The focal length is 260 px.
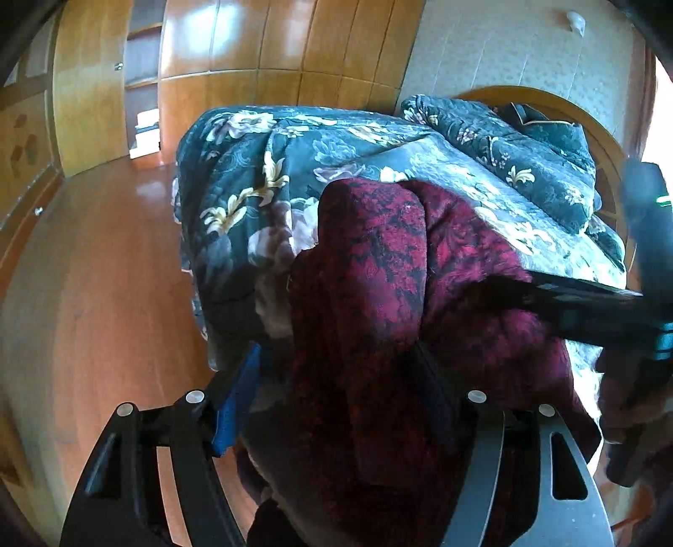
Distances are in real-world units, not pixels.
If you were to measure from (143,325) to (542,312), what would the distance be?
3.271ft

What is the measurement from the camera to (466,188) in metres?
0.65

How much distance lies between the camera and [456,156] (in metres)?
0.93

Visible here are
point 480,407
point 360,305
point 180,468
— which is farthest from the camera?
point 360,305

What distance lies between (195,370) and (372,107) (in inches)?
98.98

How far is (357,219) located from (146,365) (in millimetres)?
831

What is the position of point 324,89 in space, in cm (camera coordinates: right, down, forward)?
(-9.9, -159.3, 173.1)

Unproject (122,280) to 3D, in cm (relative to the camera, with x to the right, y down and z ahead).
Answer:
(-89.3, -0.4, 80.9)

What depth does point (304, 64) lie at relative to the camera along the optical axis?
58.27 inches

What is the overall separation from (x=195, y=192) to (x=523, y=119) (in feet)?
5.50

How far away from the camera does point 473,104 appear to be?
4.122 feet

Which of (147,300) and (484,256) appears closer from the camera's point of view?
(484,256)

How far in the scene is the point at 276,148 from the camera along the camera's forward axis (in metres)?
0.46

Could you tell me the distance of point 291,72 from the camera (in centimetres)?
149.0

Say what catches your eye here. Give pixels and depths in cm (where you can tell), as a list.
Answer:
- thick red-and-black patterned garment (379,269): 12.8 cm
- rolled quilt (526,156): 79.4 cm
- polished wooden floor (97,274)

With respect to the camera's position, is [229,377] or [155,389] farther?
[155,389]

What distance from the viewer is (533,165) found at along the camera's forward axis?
0.76 m

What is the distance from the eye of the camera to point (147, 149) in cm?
135.8
